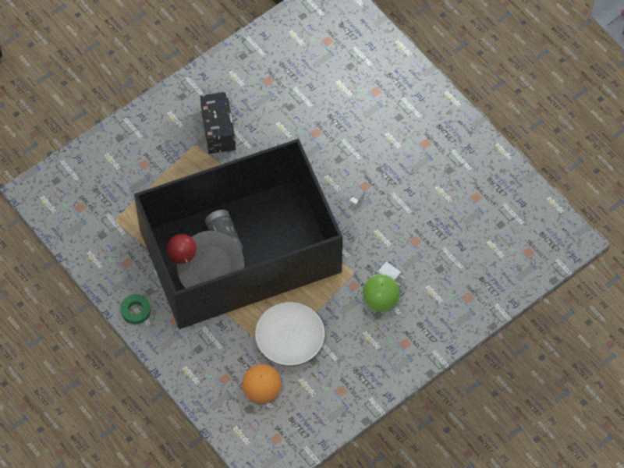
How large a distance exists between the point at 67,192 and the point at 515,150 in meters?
1.02

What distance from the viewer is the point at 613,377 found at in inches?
209.91

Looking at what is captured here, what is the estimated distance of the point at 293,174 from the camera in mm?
4531

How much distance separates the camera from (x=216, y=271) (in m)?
4.41

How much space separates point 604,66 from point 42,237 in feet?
6.50

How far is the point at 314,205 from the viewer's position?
446.1 centimetres

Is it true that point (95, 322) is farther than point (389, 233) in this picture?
Yes

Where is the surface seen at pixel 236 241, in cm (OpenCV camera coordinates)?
(-16.5, 1.6, 442.9)

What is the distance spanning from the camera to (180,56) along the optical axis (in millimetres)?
5794

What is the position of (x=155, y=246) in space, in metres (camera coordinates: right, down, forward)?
(-0.331, 0.026, 4.291)

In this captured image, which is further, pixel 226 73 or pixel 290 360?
pixel 226 73

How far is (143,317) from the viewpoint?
4.38 metres

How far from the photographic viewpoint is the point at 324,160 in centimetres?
458.4

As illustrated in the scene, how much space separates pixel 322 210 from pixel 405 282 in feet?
0.81

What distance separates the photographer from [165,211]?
445.6 centimetres

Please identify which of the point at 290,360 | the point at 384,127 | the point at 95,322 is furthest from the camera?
the point at 95,322

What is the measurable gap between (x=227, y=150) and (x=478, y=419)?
114.8 centimetres
